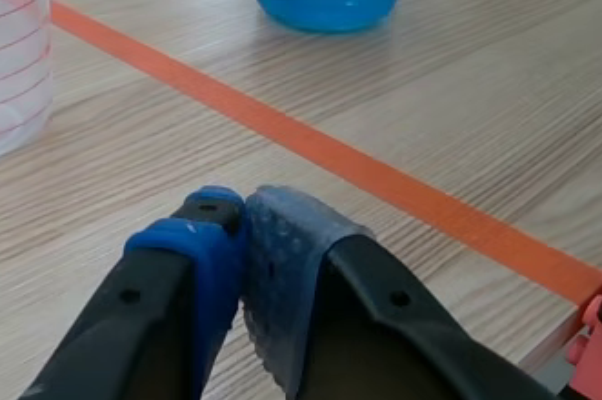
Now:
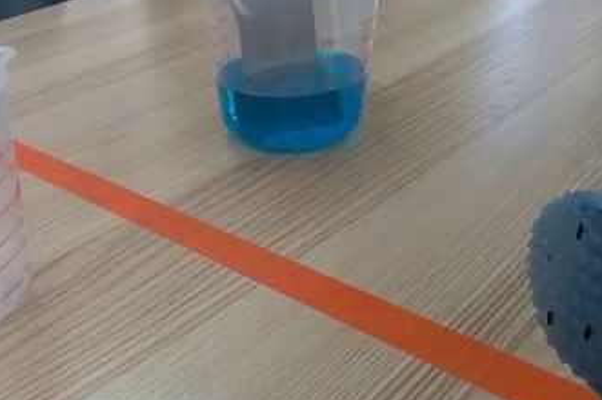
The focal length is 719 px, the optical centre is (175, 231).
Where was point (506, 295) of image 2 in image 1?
[514, 175]
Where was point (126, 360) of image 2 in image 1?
[136, 193]
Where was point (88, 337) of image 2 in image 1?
[101, 171]
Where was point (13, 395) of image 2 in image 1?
[25, 212]
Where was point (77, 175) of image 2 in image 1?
[103, 32]
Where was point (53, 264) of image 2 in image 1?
[73, 107]
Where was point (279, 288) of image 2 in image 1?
[292, 147]
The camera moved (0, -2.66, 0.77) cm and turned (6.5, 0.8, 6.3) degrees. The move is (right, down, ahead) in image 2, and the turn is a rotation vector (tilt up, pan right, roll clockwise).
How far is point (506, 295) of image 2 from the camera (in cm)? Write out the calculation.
Match in image 1: (514, 175)
Lens distortion: small
With the camera's turn undone = (514, 175) rotated by (-6.5, -0.8, -6.3) degrees = (496, 221)
Disparity in y = 221 − 295 = -74 px
Pixels from centre = 221 − 231 = -10 px
Depth = (focal length × move down − pixels from centre × move ahead) / disparity = (719 × (-2.66) − (-10) × 0.77) / (-74) = (-1912.54 − (-7.7)) / (-74) = -1904.84 / (-74) = 25.7 cm
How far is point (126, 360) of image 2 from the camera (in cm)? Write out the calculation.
Match in image 1: (136, 193)
Lens distortion: small
With the camera's turn undone = (136, 193) rotated by (-6.5, -0.8, -6.3) degrees = (126, 280)
Disparity in y = 280 − 360 = -80 px
Pixels from centre = 280 − 231 = 49 px
Depth = (focal length × move down − pixels from centre × move ahead) / disparity = (719 × (-2.66) − 49 × 0.77) / (-80) = (-1912.54 − 37.73) / (-80) = -1950.27 / (-80) = 24.4 cm
